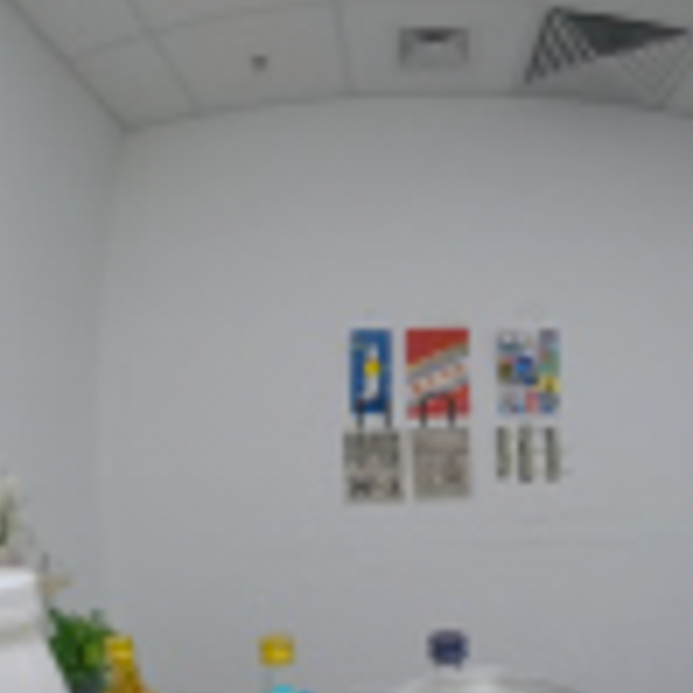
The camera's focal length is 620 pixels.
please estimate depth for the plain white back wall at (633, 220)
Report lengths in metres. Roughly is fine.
2.01 m.
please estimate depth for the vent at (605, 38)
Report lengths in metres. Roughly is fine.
1.72 m.
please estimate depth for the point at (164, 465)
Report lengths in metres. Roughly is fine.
2.04 m.
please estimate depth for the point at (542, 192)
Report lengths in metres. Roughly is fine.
2.06 m.
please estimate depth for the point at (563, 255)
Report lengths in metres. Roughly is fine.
2.01 m.
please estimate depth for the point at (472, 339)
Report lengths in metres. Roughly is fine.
1.99 m.
